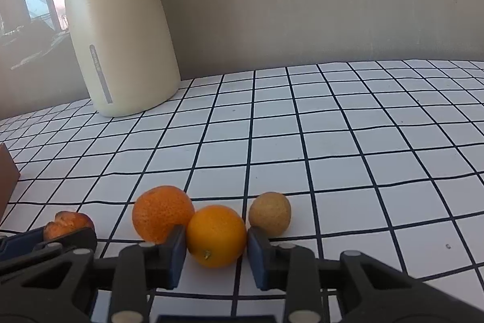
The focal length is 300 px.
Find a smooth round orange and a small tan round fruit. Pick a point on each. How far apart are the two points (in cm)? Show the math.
Smooth round orange: at (160, 209), depth ≈ 17.4 cm
Small tan round fruit: at (270, 212), depth ≈ 16.5 cm
Difference in the image plane ≈ 6.3 cm
Depth difference = 17.4 - 16.5 = 0.9 cm
Distance = √(difference in the image plane² + depth difference²) = √(6.3² + 0.9²) = 6.4 cm
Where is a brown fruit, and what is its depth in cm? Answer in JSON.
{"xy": [66, 222], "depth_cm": 17.4}
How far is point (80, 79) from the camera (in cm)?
51.3
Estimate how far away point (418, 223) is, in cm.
15.7
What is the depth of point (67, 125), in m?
0.409
